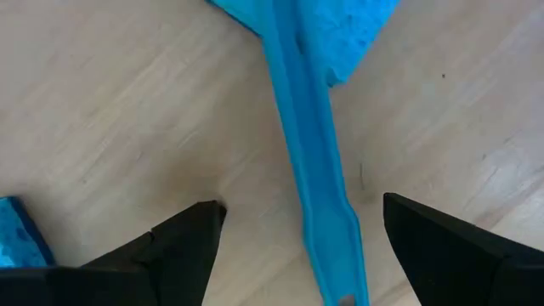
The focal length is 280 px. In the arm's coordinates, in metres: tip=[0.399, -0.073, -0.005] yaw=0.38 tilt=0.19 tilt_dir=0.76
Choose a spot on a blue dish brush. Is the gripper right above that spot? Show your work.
Blue dish brush: at (308, 161)
Spot straight below the gripper: (299, 203)
Offset right in the image ≈ 0.000 m
Offset up in the image ≈ 0.021 m
Image right, in the arm's axes = (cos(yaw), sin(yaw)) = (cos(0.38), sin(0.38)) = (0.929, 0.371)
Image up, in the arm's axes = (-sin(yaw), cos(yaw)) = (-0.371, 0.929)
Move = offset right × image right + offset up × image up = 0.000 × (0.929, 0.371) + 0.021 × (-0.371, 0.929) = (-0.008, 0.020) m
Target = tip + move = (0.399, -0.073) + (-0.008, 0.020) = (0.391, -0.053) m
Length of the move = √((-0.008)² + 0.020²) = 0.022 m
Lined up (within 0.02 m)? 0.022 ≥ 0.02, so no
